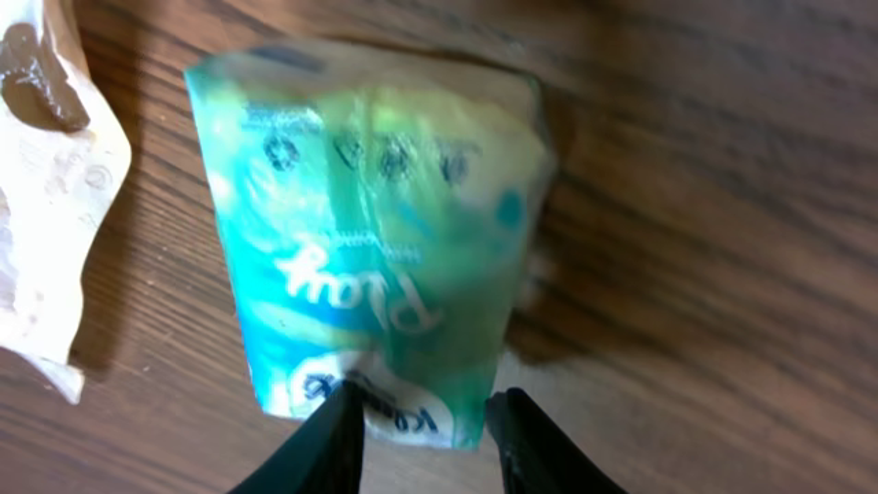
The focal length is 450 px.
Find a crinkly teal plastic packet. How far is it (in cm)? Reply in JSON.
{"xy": [379, 159], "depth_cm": 6.8}
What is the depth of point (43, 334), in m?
0.116
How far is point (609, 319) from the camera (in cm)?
9.3
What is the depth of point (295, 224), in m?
0.075
